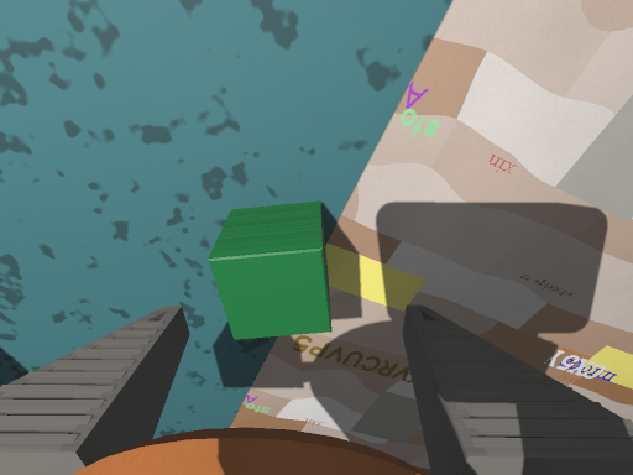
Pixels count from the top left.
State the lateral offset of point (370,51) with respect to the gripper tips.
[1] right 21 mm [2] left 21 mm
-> [1] right 21 mm
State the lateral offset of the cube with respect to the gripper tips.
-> Left 5 mm.
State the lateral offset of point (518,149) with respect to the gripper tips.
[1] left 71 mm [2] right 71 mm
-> [2] right 71 mm
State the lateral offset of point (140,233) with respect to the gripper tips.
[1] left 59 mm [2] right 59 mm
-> [1] left 59 mm
